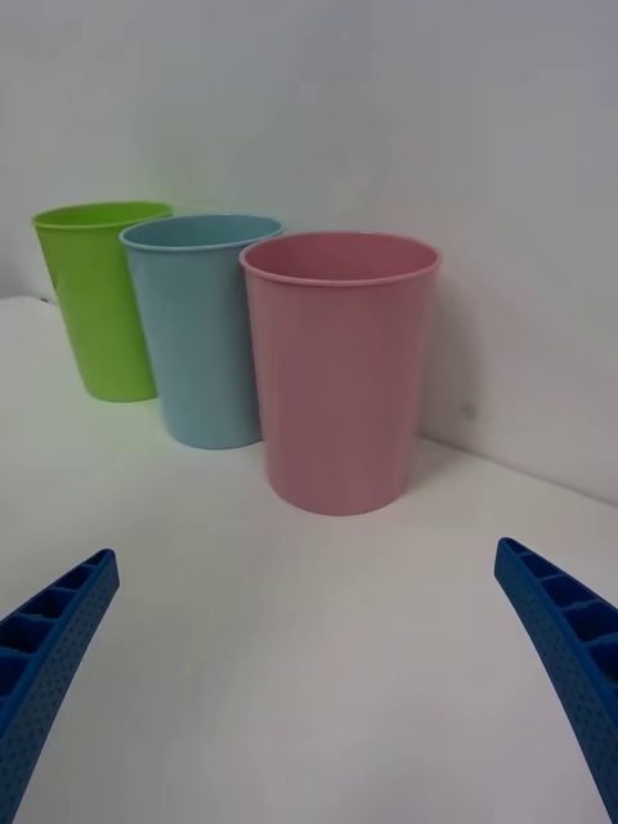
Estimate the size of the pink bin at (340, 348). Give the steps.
True size ≈ 26.4 cm
Opposite edges: (341, 232), (341, 514)
Size in pixels = 514 - 232 = 282 px
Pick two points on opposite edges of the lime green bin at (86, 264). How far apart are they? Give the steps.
True size ≈ 26.1 cm
Opposite edges: (102, 202), (102, 398)
Size in pixels = 398 - 202 = 196 px
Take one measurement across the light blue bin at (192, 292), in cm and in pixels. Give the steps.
True size ≈ 26.4 cm
Opposite edges: (200, 215), (200, 447)
Size in pixels = 447 - 215 = 232 px
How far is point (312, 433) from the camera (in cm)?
42.6
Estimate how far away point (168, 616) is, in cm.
38.0
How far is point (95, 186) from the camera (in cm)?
74.4
